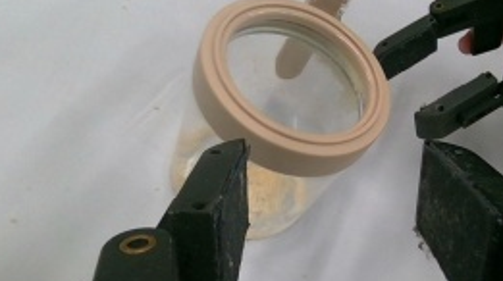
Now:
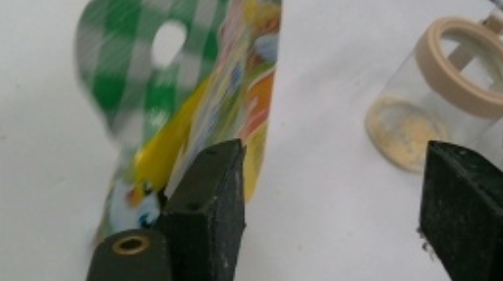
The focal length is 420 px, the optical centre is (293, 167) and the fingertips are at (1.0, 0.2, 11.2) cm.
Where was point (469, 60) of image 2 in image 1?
[306, 59]
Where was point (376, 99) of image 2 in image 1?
[180, 134]
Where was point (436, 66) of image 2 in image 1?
[214, 101]
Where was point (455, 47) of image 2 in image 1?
[283, 41]
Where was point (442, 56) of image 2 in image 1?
[224, 79]
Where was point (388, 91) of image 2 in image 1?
[193, 122]
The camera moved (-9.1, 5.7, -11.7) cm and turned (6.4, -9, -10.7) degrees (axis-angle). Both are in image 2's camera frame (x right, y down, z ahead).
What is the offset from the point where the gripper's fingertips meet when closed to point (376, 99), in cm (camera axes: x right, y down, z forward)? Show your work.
Match in image 1: (180, 134)
Lens distortion: small
Without the rotation = (180, 134) rotated by (-6.4, 9, 10.7) degrees = (252, 167)
Disparity in x = 252 − 376 = -124 px
Pixels from centre = 252 − 293 = -41 px
Depth = (focal length × move right − pixels from centre × move ahead) ÷ disparity = (420 × (-9.1) − (-41) × (-11.7)) ÷ (-124) = (-3822 − 479.7) ÷ (-124) = -4301.7 ÷ (-124) = 34.7 cm
Right of the camera = (x − centre x) × depth ÷ focal length = (376 − 293) × 34.7 ÷ 420 = 6.9 cm
Down from the camera = (y − centre y) × depth ÷ focal length = (99 − 167) × 34.7 ÷ 420 = -5.6 cm
From the fingertips = (right, down, depth) − fingertips = (6.9, -5.6, 34.7) − (1.0, 0.2, 11.2) = (5.9, -5.8, 23.5) cm
Between the fingers? no
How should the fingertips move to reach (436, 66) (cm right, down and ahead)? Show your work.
Match in image 1: (214, 101)
Lens distortion: small
Without the rotation = (214, 101) rotated by (-6.4, 9, 10.7) degrees = (290, 142)
Disparity in x = 290 − 436 = -146 px
Pixels from centre = 290 − 293 = -3 px
Depth = (focal length × move right − pixels from centre × move ahead) ÷ disparity = (420 × (-9.1) − (-3) × (-11.7)) ÷ (-146) = (-3822 − 35.1) ÷ (-146) = -3857.1 ÷ (-146) = 26.4 cm
Right of the camera = (x − centre x) × depth ÷ focal length = (436 − 293) × 26.4 ÷ 420 = 9.0 cm
Down from the camera = (y − centre y) × depth ÷ focal length = (66 − 167) × 26.4 ÷ 420 = -6.3 cm
From the fingertips = (right, down, depth) − fingertips = (9.0, -6.3, 26.4) − (1.0, 0.2, 11.2) = (8.0, -6.5, 15.2) cm
Between the fingers? no
